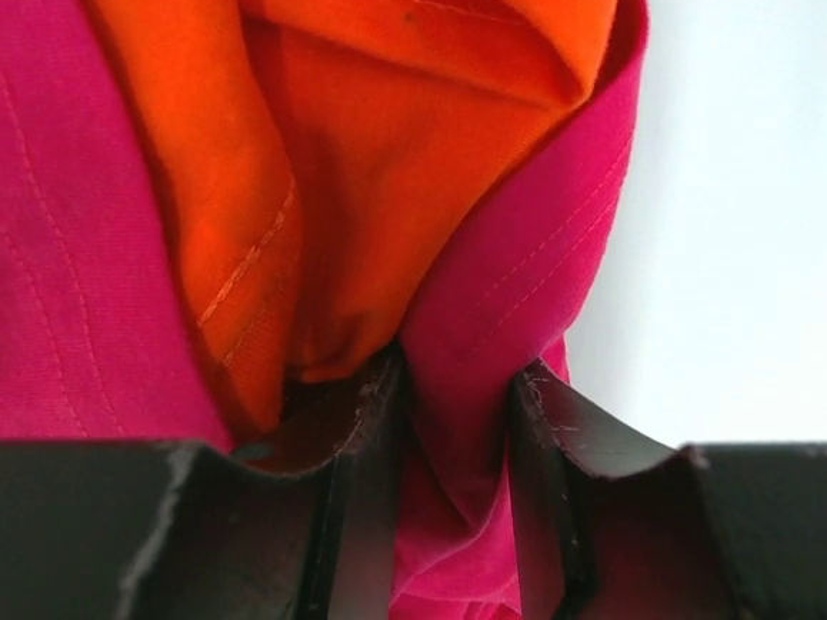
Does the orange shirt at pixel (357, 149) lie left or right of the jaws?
Left
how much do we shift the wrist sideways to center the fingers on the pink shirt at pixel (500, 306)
0.009 m to the right
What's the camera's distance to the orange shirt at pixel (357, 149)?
0.101 m
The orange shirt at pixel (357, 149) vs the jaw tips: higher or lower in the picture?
Higher
